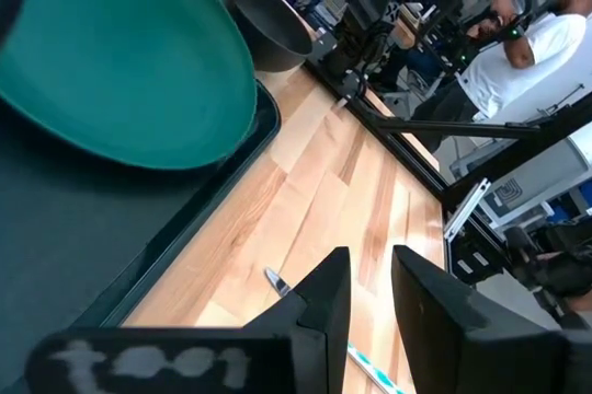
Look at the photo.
<question>How far is the teal-handled knife from where the picture was taken?
A: 0.372m
B: 0.569m</question>
<answer>A</answer>
<question>Can you see if the teal-handled knife is left of the fingertips?
A: No
B: Yes</question>
<answer>A</answer>
<question>As viewed from the wrist camera, by how much is the teal-handled knife above or below the gripper's line?
A: down by 0.247m
B: up by 0.247m</question>
<answer>A</answer>
